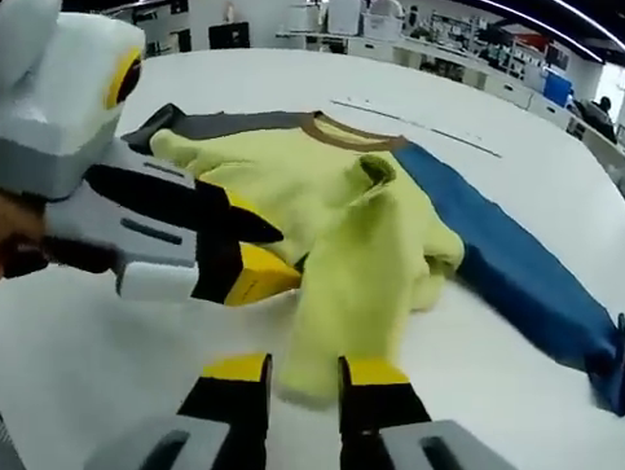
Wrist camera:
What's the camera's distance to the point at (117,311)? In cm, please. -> 13.9 cm
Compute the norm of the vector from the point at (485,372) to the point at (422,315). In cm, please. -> 5.7 cm
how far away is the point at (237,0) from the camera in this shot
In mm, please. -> 1780 mm
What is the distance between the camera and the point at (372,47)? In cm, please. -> 178.3 cm
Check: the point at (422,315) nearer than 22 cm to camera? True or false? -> true
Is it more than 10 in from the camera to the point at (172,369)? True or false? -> false
